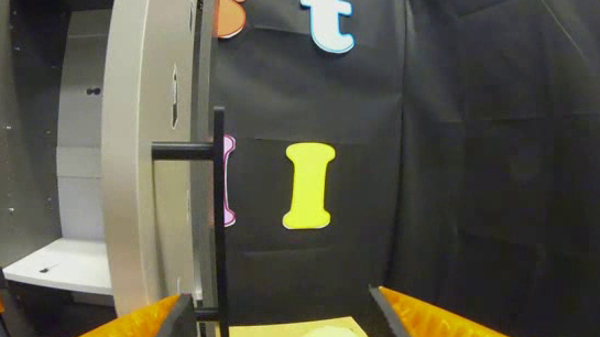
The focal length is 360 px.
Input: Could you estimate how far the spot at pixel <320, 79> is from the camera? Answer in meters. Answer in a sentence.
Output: The spot at pixel <320, 79> sits 1.123 m from the camera.
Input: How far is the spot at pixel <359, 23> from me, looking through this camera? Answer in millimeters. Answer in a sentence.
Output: The camera is separated from the spot at pixel <359, 23> by 1167 mm.
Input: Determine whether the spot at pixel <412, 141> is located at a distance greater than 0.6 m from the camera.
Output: yes
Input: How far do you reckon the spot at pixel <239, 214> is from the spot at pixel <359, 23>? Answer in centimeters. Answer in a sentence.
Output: Going straight from the spot at pixel <239, 214> to the spot at pixel <359, 23> covers 85.5 cm.
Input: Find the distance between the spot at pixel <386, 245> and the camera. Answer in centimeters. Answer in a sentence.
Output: The spot at pixel <386, 245> appears at a camera distance of 123.0 cm.
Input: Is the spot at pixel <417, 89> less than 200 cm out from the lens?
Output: yes
